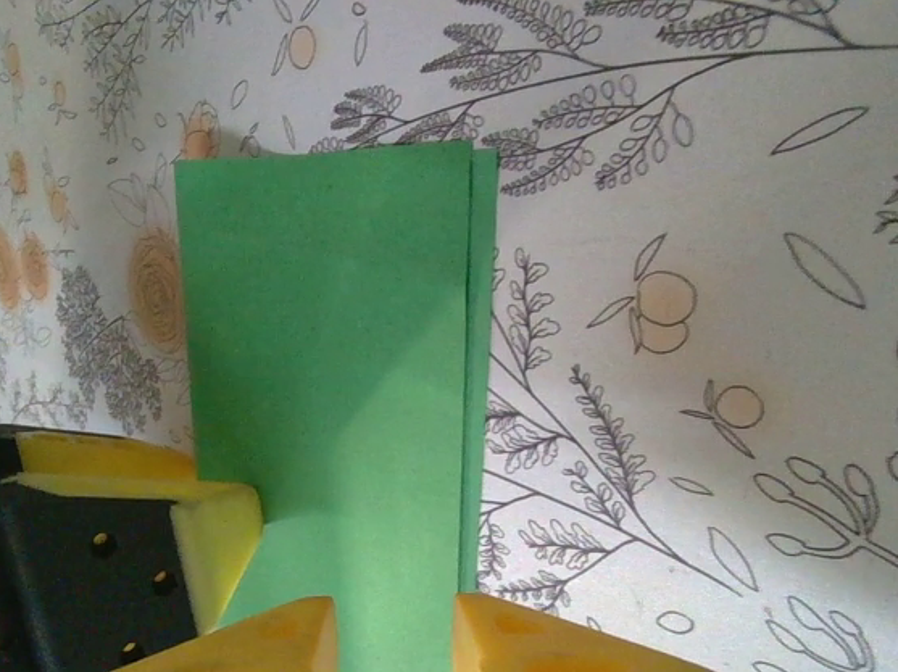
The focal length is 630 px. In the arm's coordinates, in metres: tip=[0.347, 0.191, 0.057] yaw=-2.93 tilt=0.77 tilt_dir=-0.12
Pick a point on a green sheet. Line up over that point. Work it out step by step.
Green sheet: at (337, 305)
Spot straight below the gripper: (545, 524)
Gap right in the image ≈ -0.052 m
Gap up in the image ≈ 0.042 m
Image right, in the arm's axes = (cos(yaw), sin(yaw)) = (cos(-2.93), sin(-2.93)) = (-0.978, -0.210)
Image up, in the arm's axes = (-sin(yaw), cos(yaw)) = (0.210, -0.978)
Move = gap right · image right + gap up · image up = -0.052 · (-0.978, -0.210) + 0.042 · (0.210, -0.978) = (0.060, -0.030) m
New position = tip + move = (0.347, 0.191) + (0.060, -0.030) = (0.407, 0.161) m
Length of the move = √(0.060² + (-0.030)²) = 0.067 m
Lined up before moving (within 0.02 m)? 0.067 ≥ 0.02, so no
